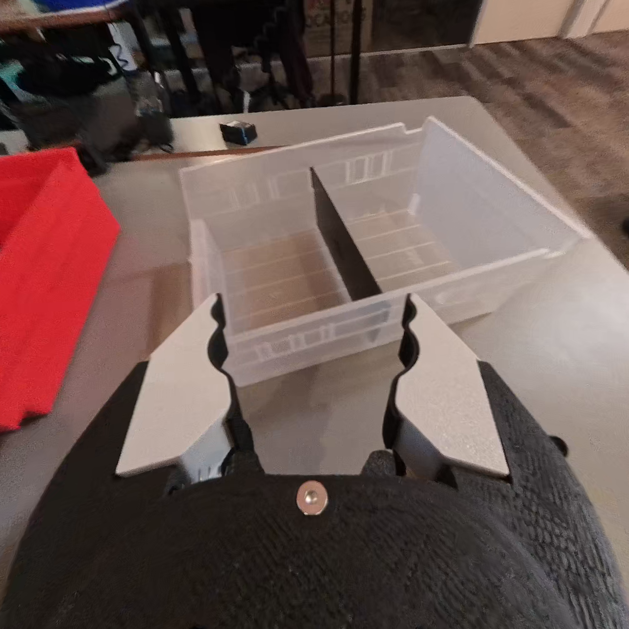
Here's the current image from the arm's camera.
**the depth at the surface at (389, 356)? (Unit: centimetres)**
25.0

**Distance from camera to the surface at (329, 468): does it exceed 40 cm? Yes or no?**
no

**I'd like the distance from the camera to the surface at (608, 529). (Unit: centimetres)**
17.3

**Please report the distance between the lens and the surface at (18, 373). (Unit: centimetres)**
21.2

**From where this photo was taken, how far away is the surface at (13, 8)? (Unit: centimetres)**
136.6

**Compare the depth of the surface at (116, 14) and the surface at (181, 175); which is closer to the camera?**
surface at (181, 175)

